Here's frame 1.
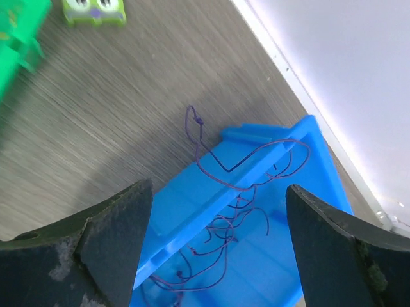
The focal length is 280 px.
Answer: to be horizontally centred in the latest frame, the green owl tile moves right.
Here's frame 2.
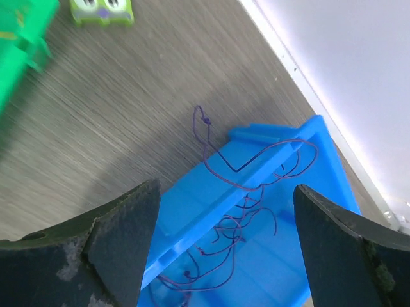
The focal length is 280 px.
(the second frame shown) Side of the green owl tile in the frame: left.
